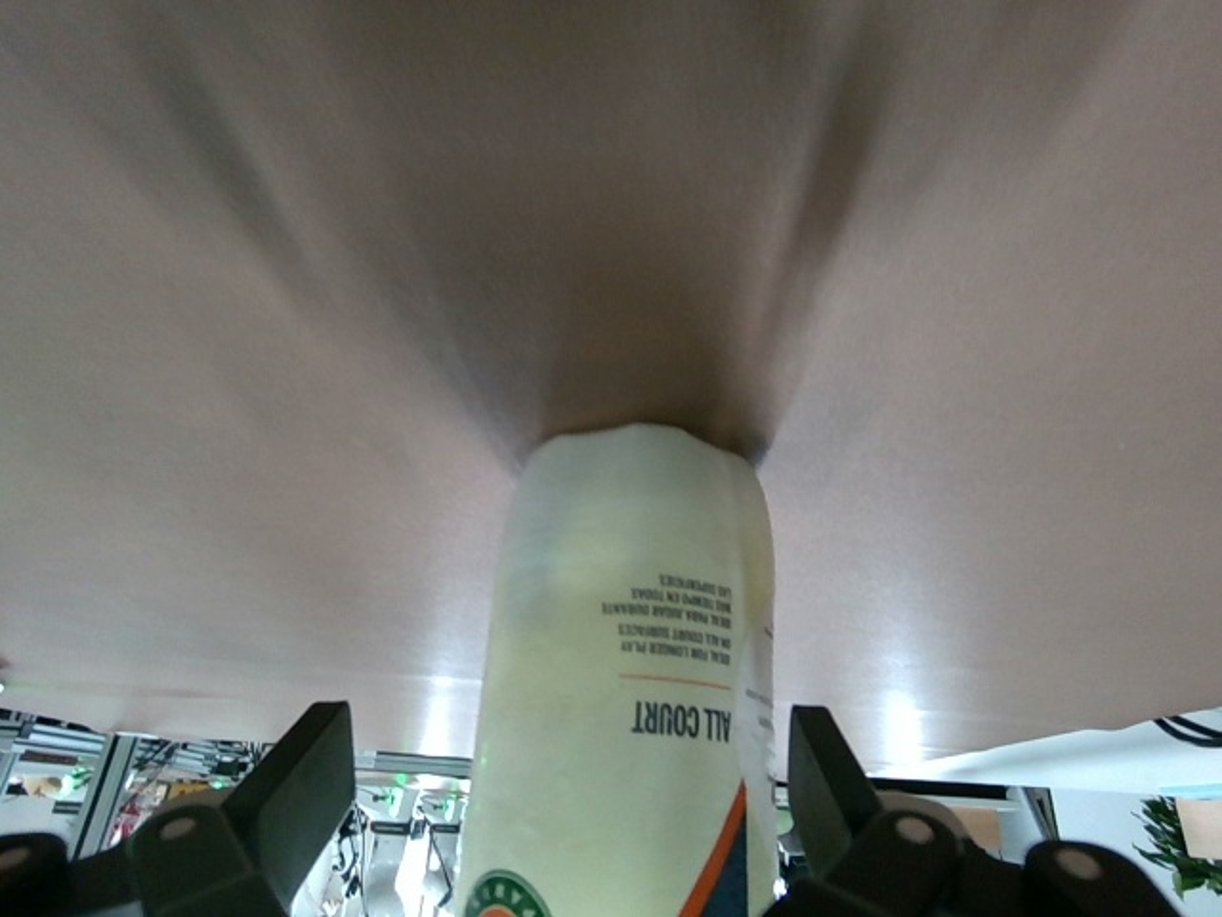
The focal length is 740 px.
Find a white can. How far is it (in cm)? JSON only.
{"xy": [621, 782], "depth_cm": 14.4}
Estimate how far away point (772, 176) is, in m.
0.118
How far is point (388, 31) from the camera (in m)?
0.100
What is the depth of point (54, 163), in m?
0.124
